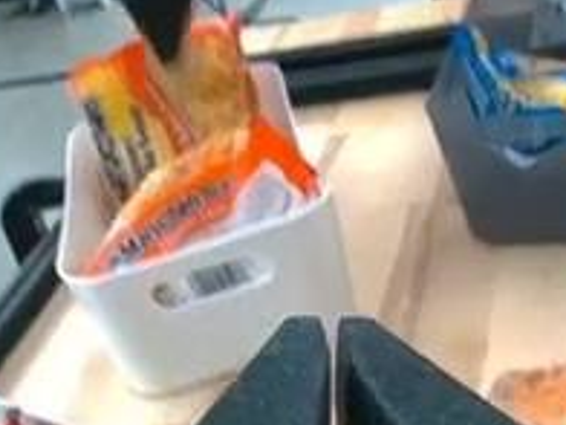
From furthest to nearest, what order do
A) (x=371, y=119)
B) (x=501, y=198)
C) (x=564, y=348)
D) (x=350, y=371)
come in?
(x=371, y=119)
(x=501, y=198)
(x=564, y=348)
(x=350, y=371)

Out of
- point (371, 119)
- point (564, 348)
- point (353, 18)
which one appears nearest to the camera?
point (564, 348)

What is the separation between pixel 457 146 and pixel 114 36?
11.219 ft

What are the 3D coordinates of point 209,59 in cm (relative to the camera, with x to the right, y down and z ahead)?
(-4.3, -8.9, 54.3)

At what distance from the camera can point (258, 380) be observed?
0.087 metres

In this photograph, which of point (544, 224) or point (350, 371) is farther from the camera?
point (544, 224)

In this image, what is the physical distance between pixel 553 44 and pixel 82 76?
0.997 ft

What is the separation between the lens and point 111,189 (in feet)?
1.789

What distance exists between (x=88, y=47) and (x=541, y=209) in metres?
3.437

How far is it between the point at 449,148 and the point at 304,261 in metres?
0.099

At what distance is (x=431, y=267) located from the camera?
49.6cm

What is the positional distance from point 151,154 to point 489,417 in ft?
1.560

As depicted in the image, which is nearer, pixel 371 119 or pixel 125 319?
pixel 125 319

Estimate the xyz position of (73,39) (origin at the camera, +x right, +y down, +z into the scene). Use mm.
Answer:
(-873, -721, 3843)

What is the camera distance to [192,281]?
17.01 inches

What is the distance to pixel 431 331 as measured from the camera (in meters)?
0.454

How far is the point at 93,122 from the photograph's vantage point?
0.542 meters

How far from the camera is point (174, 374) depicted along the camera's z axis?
45.6 cm

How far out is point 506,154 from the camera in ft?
1.502

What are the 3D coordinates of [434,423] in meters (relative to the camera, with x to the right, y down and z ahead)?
(0.012, 0.017, 0.078)

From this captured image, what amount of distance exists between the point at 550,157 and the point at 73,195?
24.8 cm

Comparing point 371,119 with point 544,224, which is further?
point 371,119

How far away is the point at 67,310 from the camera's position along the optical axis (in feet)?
1.822
